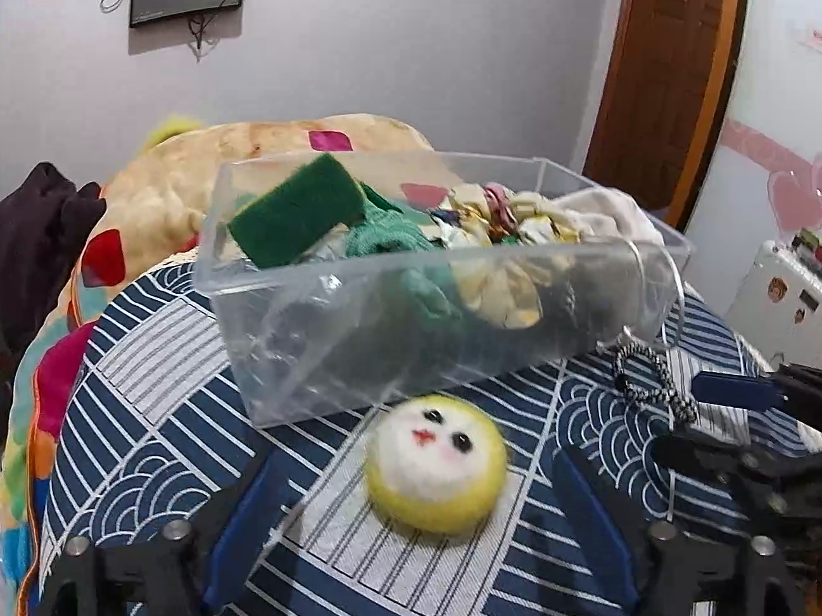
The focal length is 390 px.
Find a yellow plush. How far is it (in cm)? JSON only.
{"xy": [437, 473], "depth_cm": 11.3}
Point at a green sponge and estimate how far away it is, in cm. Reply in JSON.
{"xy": [294, 214], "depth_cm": 16.8}
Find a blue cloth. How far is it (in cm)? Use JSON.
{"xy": [421, 603], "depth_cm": 11.1}
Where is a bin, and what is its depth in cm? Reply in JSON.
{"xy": [421, 318], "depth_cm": 14.3}
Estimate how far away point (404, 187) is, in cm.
26.0
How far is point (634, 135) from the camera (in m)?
1.660
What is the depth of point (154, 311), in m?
0.198
